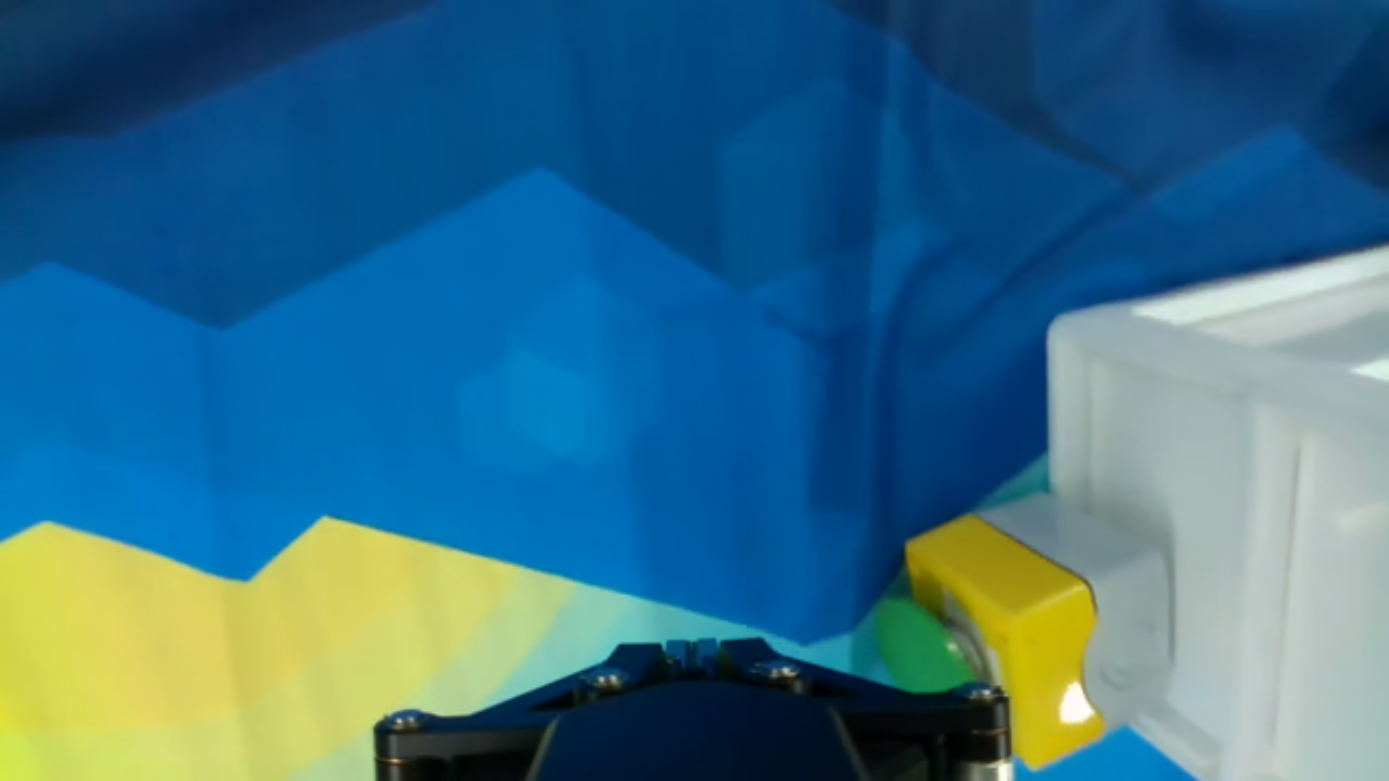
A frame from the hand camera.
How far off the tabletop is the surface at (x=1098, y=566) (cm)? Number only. 6
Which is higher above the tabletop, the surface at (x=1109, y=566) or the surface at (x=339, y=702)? surface at (x=1109, y=566)
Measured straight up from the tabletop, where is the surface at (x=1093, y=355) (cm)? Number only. 2
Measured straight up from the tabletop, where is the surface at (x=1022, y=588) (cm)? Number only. 6
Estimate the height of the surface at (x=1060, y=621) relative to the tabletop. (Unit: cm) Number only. 7
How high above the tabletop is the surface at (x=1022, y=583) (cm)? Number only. 5
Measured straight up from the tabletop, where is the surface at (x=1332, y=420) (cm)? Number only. 12
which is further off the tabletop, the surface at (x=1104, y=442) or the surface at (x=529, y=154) surface at (x=1104, y=442)
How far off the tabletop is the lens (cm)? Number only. 32
